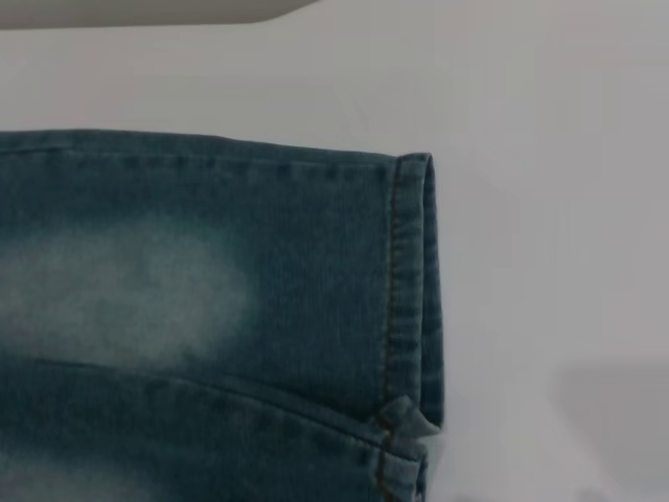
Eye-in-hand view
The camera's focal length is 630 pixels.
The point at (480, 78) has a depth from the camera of 0.38 m.
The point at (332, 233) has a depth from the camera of 0.33 m.
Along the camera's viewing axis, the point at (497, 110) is 0.36 m out.
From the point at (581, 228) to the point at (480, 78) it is 0.12 m.
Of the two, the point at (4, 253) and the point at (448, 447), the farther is the point at (4, 253).
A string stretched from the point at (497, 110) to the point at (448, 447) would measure 0.20 m.
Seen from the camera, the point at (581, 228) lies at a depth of 0.32 m.
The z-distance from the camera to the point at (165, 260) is 0.33 m.
